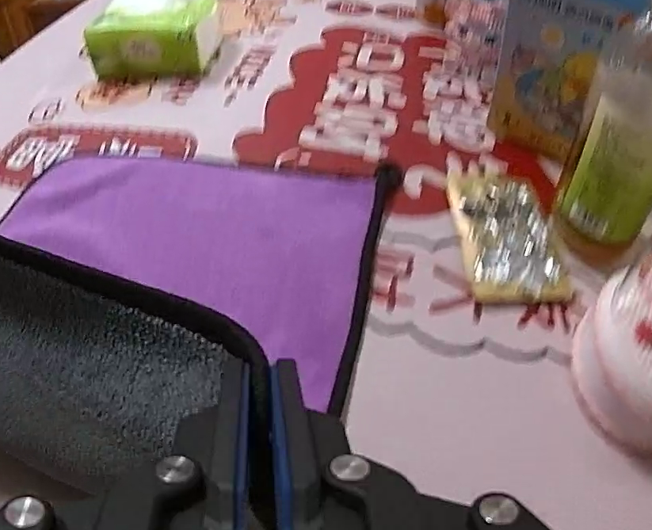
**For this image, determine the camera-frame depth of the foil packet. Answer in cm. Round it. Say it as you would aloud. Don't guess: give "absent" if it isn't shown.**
thirty-two centimetres

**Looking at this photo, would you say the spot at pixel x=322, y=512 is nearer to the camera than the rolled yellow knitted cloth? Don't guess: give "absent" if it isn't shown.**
absent

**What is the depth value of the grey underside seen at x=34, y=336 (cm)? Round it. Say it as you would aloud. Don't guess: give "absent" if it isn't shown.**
thirteen centimetres

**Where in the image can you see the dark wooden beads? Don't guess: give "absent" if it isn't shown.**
absent

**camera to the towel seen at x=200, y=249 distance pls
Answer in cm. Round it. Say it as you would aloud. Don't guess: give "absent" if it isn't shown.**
thirty-one centimetres

